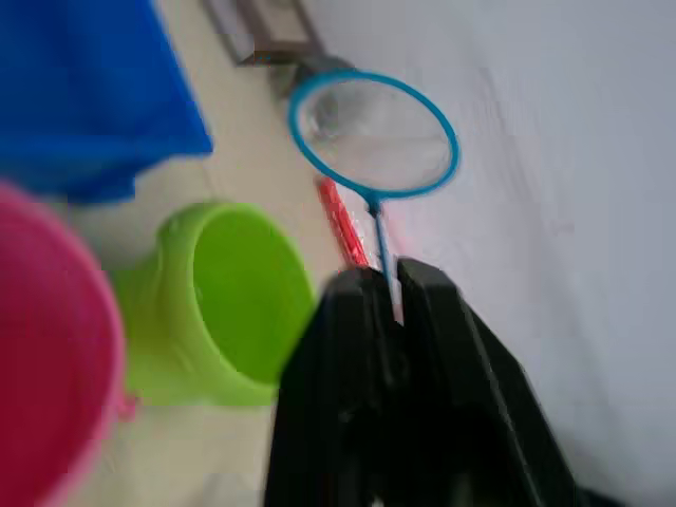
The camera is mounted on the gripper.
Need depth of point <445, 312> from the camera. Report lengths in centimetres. Around 7 centimeters
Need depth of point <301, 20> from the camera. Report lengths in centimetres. Around 60 centimeters
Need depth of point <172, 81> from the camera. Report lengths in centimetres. Around 28 centimeters
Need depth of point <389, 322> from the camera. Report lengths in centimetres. Around 7 centimeters
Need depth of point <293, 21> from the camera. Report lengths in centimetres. Around 57 centimeters
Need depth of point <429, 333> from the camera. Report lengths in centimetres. Around 6 centimeters
